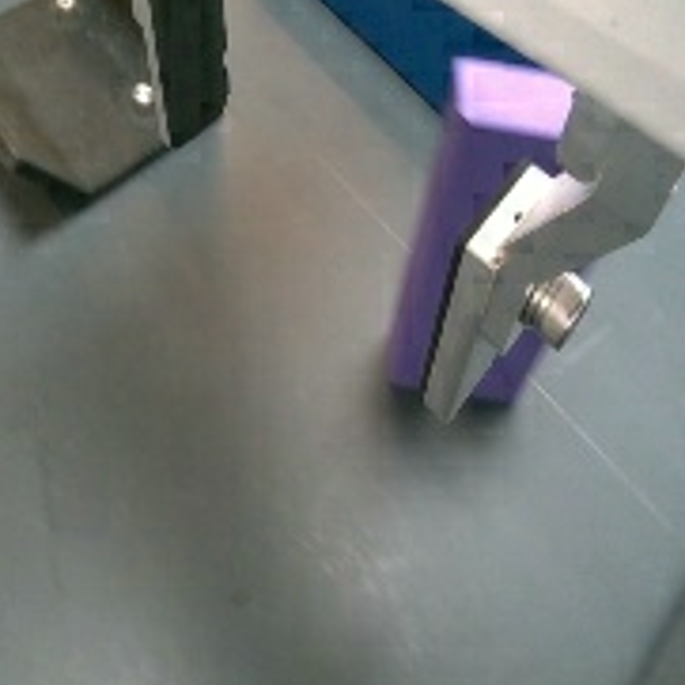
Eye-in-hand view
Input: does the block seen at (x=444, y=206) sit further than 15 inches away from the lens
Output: no
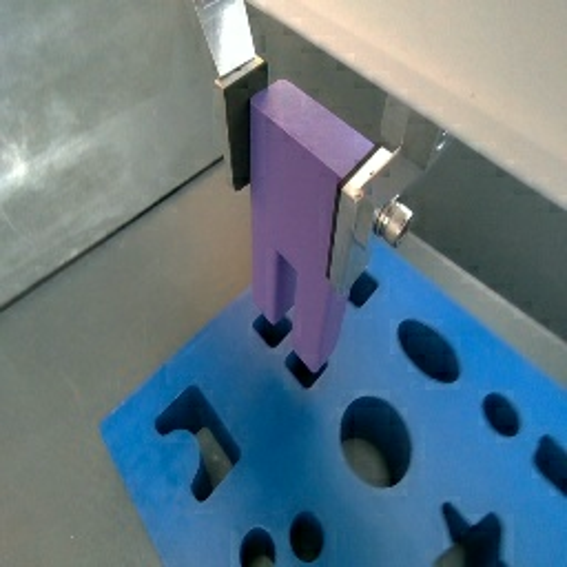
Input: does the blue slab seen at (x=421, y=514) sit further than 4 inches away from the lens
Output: yes
